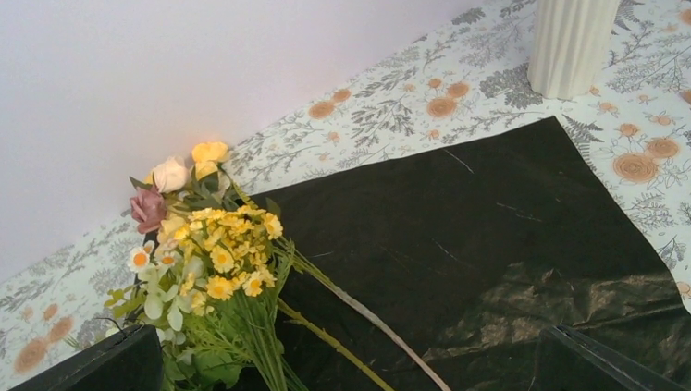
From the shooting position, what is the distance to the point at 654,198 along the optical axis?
1.320 feet

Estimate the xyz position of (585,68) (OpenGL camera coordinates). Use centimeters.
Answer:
(28.6, 15.1, -47.8)

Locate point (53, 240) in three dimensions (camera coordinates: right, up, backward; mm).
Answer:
(-418, -65, -562)

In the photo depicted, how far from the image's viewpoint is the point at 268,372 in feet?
1.073

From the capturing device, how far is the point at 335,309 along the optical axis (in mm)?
411

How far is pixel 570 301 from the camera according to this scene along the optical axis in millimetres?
356

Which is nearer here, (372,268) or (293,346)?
(293,346)

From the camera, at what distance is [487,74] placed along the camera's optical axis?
1.890 feet

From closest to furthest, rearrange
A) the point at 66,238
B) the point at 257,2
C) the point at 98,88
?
the point at 98,88, the point at 257,2, the point at 66,238

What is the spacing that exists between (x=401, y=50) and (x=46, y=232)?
0.599 m

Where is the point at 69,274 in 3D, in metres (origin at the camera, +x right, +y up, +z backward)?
(-0.377, -0.109, -0.537)

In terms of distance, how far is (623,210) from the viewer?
403mm

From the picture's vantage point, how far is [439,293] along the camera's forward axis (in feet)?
1.290

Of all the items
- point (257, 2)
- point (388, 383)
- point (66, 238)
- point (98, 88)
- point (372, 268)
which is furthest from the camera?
point (66, 238)

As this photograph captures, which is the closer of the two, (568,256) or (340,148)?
(568,256)

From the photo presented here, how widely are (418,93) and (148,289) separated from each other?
0.436 meters

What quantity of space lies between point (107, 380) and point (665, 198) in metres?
0.490

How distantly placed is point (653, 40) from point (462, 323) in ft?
1.559

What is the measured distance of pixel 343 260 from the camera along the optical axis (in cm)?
44.6

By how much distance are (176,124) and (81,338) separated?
294mm

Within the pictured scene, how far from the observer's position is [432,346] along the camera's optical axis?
365mm

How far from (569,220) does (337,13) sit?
0.409 meters

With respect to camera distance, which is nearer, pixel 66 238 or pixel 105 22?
pixel 105 22
